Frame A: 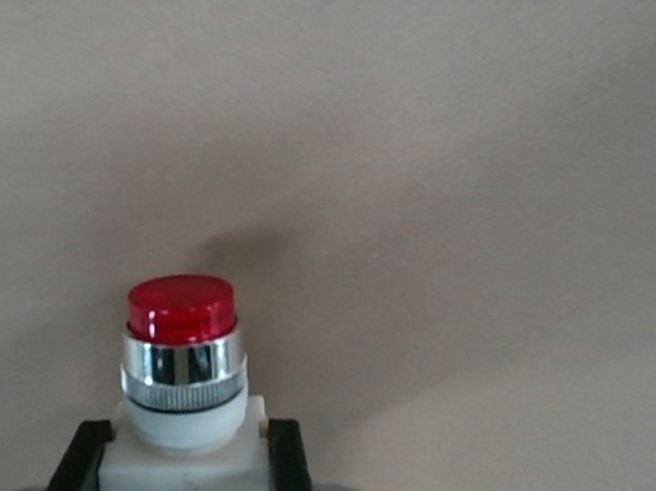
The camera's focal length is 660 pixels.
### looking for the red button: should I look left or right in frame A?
Left.

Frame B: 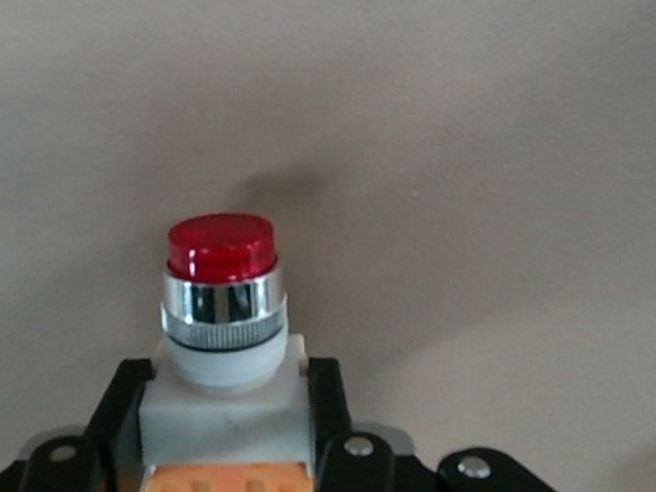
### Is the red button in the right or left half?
Left.

